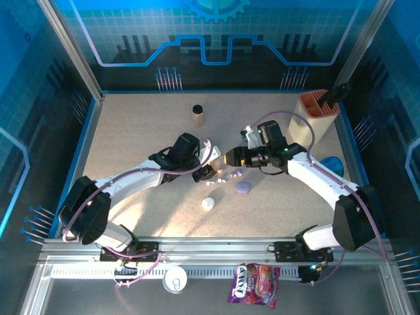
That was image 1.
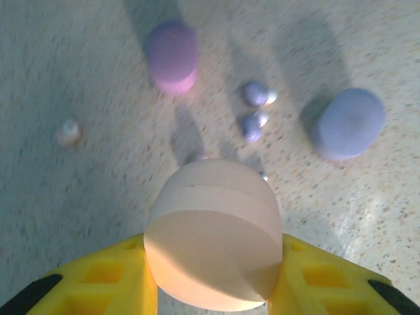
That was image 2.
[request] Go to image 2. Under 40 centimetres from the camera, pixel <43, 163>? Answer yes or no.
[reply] yes
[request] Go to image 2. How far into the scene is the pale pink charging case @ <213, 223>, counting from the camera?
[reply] 6.3 centimetres
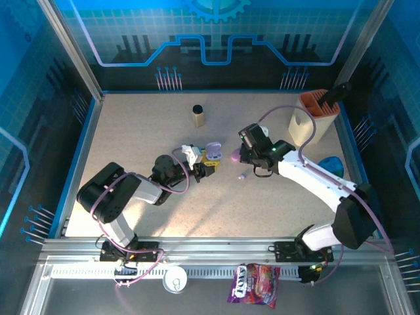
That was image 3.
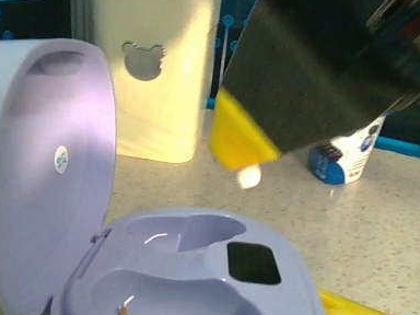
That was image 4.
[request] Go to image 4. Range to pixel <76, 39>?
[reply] 78.2 centimetres
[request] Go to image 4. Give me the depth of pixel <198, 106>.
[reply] 48.7 centimetres
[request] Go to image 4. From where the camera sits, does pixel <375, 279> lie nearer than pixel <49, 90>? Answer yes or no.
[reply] no
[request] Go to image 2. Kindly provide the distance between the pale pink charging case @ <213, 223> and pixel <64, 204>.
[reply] 17.8 centimetres
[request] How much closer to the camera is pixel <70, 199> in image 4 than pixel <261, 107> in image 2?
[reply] 13.2 centimetres
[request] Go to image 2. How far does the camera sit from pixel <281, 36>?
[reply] 23.5 centimetres
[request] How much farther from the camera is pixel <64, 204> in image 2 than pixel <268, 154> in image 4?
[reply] 3.4 centimetres
